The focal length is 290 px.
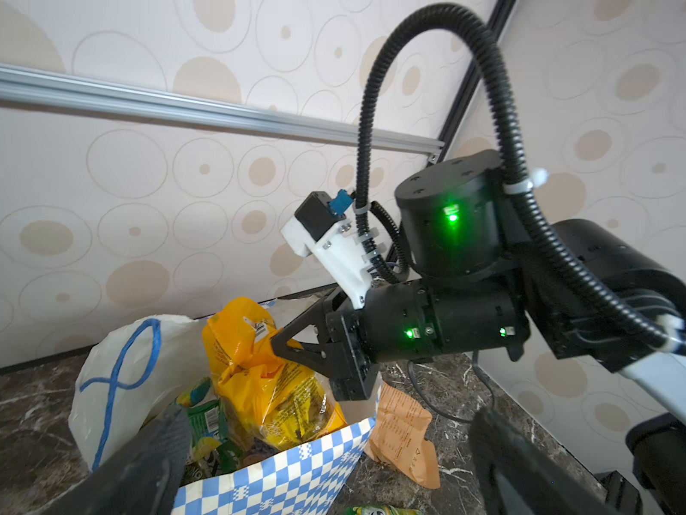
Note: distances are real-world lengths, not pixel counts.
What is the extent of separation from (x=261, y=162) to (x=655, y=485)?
664 millimetres

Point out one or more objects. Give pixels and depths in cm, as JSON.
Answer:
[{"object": "paper bag", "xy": [278, 477], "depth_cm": 25.6}]

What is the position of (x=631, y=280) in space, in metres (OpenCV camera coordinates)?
(0.154, 0.012, 0.162)

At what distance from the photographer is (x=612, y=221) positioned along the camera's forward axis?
2.069 feet

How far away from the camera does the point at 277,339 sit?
0.27 metres

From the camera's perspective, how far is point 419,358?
227 millimetres

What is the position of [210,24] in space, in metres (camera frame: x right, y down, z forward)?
(-0.189, -0.310, 0.399)

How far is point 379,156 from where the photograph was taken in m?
0.76

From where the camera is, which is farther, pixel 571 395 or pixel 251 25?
pixel 571 395

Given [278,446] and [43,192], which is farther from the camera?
[43,192]

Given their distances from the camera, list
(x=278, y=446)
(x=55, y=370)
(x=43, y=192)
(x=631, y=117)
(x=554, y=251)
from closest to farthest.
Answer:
(x=554, y=251)
(x=278, y=446)
(x=43, y=192)
(x=55, y=370)
(x=631, y=117)

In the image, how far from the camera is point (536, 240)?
159 millimetres

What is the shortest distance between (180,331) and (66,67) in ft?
1.10

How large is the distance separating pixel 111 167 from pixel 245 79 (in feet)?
0.80

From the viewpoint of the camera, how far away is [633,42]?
1.896 feet

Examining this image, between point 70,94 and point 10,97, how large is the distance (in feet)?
0.18

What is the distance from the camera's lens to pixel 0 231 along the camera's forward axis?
377mm

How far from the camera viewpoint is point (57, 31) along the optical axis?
316 mm
